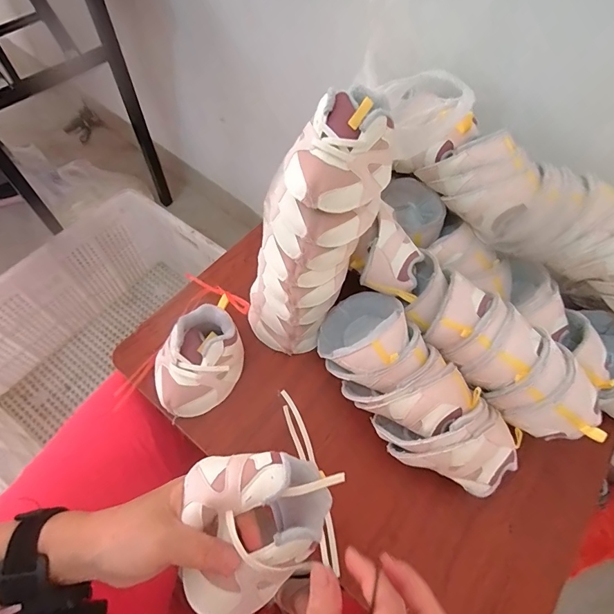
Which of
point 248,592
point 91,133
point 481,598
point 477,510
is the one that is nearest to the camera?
point 248,592

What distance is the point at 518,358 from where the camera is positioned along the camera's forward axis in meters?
0.416

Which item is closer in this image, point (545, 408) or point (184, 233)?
point (545, 408)

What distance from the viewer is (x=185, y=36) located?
102.3cm

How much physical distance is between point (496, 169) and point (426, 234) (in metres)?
0.116

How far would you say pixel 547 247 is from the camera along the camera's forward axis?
0.476 meters

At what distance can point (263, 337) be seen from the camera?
0.530 m

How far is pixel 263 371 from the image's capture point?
1.687 feet

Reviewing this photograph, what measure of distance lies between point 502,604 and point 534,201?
1.453ft

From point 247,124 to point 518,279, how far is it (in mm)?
1162

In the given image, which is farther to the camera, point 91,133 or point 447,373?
point 91,133

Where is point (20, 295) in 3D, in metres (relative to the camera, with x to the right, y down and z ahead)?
(-0.646, -0.026, 0.870)

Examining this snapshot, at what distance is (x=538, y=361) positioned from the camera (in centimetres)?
40.8

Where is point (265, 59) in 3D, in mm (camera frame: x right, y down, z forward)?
(-129, -775, 1210)

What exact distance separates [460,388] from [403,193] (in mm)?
345

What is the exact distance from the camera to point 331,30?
1210 mm

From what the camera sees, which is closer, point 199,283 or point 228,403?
point 228,403

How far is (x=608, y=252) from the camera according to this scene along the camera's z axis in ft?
1.448

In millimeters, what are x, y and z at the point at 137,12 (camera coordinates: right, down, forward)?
(-393, -683, 893)

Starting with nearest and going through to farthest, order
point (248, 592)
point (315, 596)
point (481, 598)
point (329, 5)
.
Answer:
point (315, 596), point (248, 592), point (481, 598), point (329, 5)

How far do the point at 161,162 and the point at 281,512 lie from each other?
1.313 meters

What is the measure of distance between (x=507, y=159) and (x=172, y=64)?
100.6cm

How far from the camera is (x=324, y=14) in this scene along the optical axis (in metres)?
1.164
